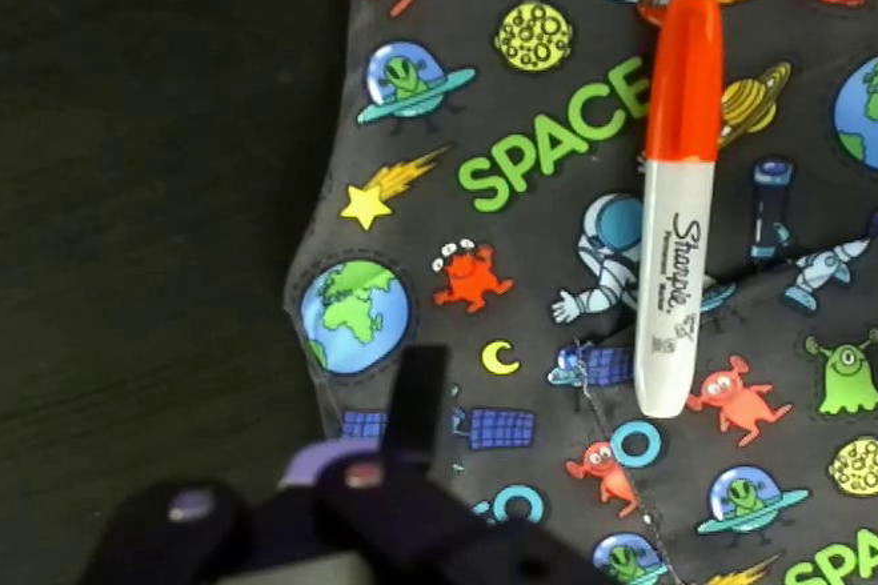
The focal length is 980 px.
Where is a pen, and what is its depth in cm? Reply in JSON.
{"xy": [685, 93], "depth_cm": 29.8}
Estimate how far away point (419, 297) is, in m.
0.336
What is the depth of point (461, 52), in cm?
31.3
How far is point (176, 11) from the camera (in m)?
0.315
